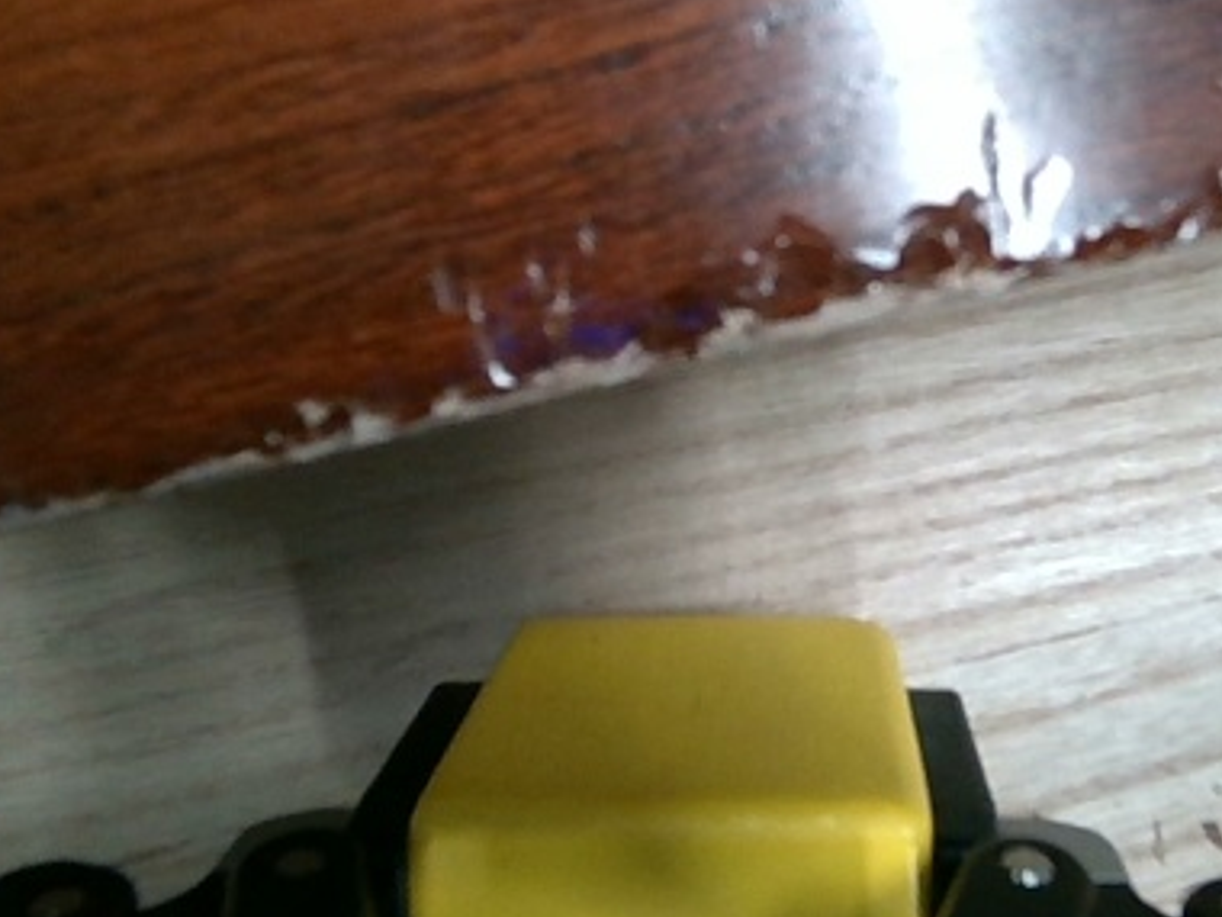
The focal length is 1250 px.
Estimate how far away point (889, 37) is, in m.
0.084
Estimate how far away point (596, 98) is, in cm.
8.2
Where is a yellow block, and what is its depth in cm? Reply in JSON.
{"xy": [667, 863], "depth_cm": 11.6}
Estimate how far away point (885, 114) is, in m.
0.084
